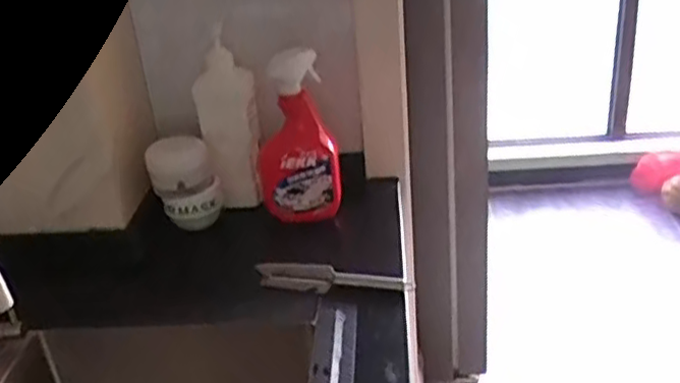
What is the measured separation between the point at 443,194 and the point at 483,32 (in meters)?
0.409

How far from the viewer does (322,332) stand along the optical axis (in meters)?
0.814

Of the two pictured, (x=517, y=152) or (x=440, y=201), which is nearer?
(x=440, y=201)

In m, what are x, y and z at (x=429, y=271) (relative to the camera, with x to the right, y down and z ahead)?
(0.194, 0.174, 1.540)

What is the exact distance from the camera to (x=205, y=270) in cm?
104.4

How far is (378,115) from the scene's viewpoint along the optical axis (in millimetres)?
1074

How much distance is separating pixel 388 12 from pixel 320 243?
1.151ft

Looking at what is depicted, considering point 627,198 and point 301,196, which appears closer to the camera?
point 301,196

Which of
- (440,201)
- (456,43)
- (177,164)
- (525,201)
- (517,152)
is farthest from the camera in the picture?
(525,201)

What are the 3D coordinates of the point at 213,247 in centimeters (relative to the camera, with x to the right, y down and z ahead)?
(-18.8, 8.2, 105.0)

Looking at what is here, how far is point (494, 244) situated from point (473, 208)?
1.038 meters

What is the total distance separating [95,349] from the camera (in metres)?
0.864

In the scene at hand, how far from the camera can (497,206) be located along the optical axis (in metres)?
2.321

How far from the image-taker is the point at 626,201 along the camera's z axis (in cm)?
211.5

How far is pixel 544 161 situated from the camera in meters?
2.044

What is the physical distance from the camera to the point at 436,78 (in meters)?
1.401

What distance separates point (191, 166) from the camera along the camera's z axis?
0.979 meters

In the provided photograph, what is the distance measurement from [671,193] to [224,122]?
1514 millimetres

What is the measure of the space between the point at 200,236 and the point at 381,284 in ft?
1.025

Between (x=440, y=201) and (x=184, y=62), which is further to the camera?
(x=440, y=201)

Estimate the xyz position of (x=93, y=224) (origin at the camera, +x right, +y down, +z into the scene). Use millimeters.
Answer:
(-340, 46, 977)

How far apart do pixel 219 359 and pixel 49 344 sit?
8.05 inches

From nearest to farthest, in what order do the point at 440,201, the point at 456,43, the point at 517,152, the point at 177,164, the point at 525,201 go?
the point at 177,164 → the point at 456,43 → the point at 440,201 → the point at 517,152 → the point at 525,201
